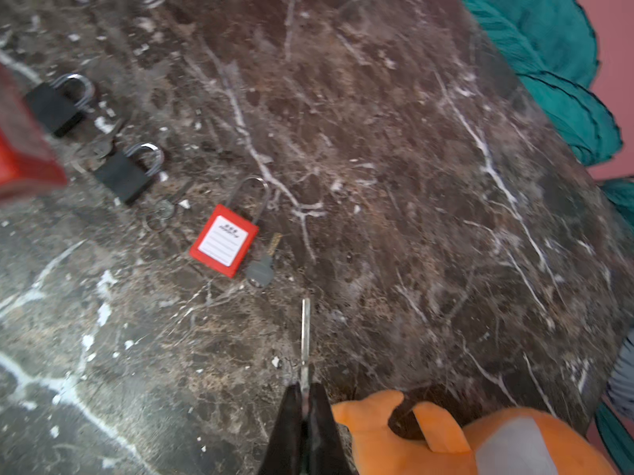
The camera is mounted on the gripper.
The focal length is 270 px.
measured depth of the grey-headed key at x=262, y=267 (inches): 9.2
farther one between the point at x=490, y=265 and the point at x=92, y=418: point at x=490, y=265
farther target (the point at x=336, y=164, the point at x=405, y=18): point at x=405, y=18
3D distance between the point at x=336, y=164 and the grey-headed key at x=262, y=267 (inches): 5.0
